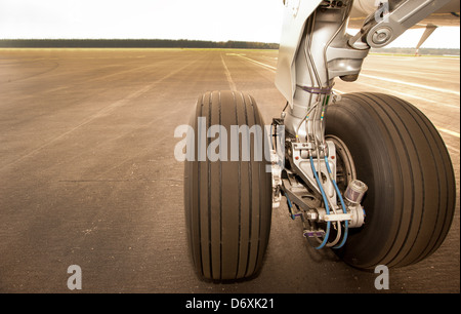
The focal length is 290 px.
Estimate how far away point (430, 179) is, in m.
1.574
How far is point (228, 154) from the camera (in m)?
1.445
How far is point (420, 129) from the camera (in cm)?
167.0
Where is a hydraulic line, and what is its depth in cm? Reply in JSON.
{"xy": [325, 202], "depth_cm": 168.9}
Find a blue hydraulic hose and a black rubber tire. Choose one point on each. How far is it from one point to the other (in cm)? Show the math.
Blue hydraulic hose: pixel (343, 207), depth ≈ 167.3 cm
Black rubber tire: pixel (227, 196), depth ≈ 142.4 cm
Gap in the image plane ≈ 67.6 cm
Depth gap = 167.3 − 142.4 = 24.9 cm
Straight-line distance = √(gap in the image plane² + depth gap²) = √(67.6² + 24.9²) = 72.0 cm
